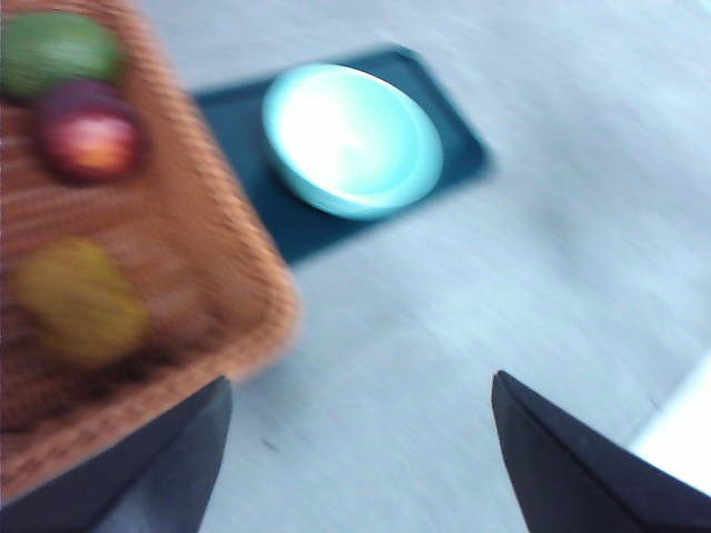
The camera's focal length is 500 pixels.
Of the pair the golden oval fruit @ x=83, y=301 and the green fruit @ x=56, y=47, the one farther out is the green fruit.
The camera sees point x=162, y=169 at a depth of 12.9 inches.
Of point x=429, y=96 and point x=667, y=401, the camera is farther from point x=429, y=96.
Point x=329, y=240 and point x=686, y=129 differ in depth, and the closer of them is point x=329, y=240.
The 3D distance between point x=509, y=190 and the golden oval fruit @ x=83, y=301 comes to 14.3 inches.
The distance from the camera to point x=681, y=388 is 17.2 inches.
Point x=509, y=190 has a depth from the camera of 18.6 inches.
